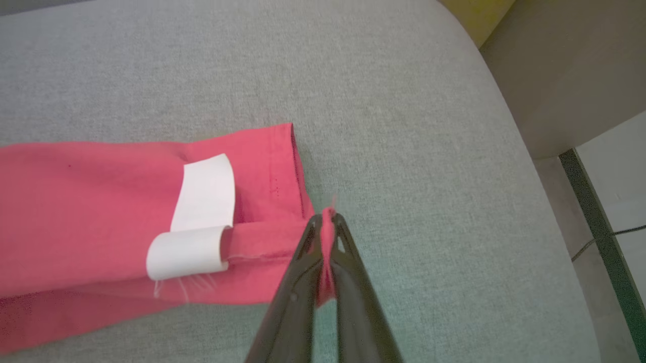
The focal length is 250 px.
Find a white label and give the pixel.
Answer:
(204, 201)

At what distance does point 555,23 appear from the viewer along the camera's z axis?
370mm

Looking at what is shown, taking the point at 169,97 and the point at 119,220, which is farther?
the point at 169,97

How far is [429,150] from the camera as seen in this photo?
0.198m

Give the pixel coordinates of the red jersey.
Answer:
(90,201)

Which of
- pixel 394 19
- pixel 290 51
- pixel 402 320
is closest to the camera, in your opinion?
pixel 402 320

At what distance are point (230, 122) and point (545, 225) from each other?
263 millimetres

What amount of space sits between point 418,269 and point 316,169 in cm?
9.9

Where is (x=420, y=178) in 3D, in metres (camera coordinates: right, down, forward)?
(0.073, -0.018, 0.189)

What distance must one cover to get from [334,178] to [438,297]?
0.107 m

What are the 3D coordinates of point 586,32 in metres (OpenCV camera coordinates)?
(0.381, -0.246, 0.334)

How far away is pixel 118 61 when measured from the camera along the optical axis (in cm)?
19.9

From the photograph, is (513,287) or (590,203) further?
(590,203)

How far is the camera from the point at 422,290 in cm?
16.4

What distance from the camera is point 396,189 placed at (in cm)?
18.3

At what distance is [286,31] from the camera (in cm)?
22.8

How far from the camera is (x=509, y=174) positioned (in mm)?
207

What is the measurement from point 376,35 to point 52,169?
0.274 metres

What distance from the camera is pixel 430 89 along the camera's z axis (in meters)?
0.221
